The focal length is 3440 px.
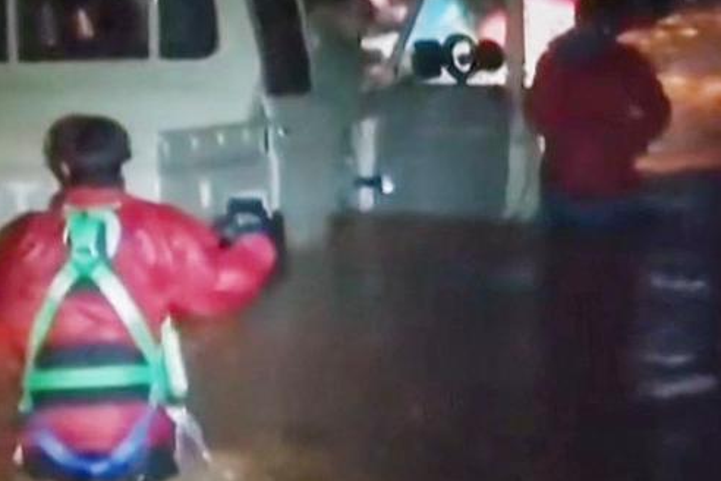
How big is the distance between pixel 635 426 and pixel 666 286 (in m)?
3.92

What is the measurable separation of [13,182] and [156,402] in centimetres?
363

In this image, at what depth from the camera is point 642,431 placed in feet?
41.0

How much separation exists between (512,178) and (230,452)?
644 cm

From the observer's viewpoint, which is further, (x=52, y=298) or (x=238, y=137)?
(x=238, y=137)

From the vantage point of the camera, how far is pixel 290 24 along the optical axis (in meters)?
16.3

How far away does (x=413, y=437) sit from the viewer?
1242cm

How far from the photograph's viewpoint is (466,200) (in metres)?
18.3

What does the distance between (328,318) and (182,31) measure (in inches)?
58.0

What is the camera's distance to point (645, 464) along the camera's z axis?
11.9m

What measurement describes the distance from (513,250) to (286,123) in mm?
2589

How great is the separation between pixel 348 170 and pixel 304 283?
1.18 metres

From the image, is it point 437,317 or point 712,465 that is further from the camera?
point 437,317

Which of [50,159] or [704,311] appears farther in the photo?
[704,311]

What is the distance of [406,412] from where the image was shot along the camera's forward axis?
42.5ft

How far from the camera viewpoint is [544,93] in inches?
735

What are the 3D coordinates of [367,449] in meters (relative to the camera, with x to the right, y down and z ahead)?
(0.02, 0.74, 12.18)

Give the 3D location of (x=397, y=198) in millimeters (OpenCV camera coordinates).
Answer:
(197, -220, 18137)

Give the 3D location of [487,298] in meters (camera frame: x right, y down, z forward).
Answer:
(0.60, 0.27, 16.22)

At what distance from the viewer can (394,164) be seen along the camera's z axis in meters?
18.0

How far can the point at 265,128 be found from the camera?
14.9 meters
